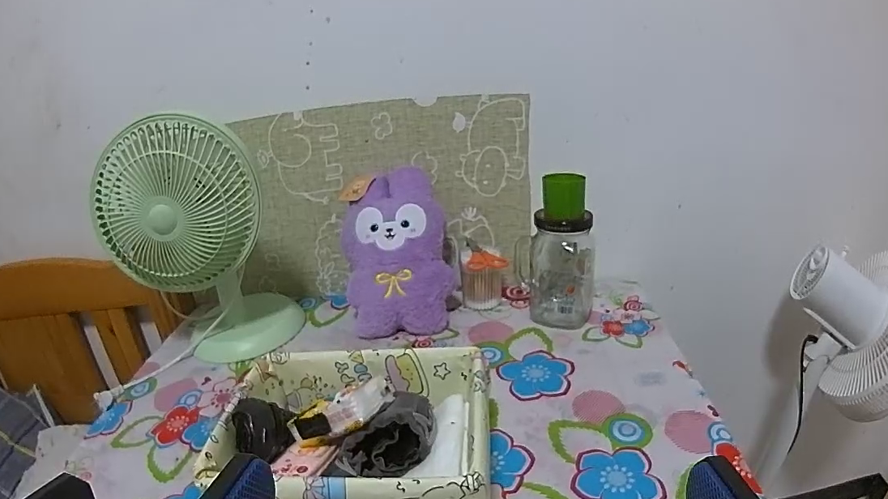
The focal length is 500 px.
If the black roll were pushed a little toward the left edge of the frame, would it get farther from the centre?
Yes.
If you cut the photo in half but wanted to keep the black roll, which half would you throw away, left or right?
Right.
Which vertical edge of the frame is the closest one to the white floor fan near x=867, y=320, left or right?
Right.
Scanning the photo from left to right, which object comes up first: the green lid or the purple plush bunny?
The purple plush bunny.
Seen from the camera, is the motion right or left when the hand shifts sideways from where the purple plush bunny is to where the green desk fan near x=180, y=224 is?
Left.
To put a marker next to the green lid on the side farthest from the green desk fan near x=180, y=224, should it go on the left or right of the green lid in the photo?
Right.
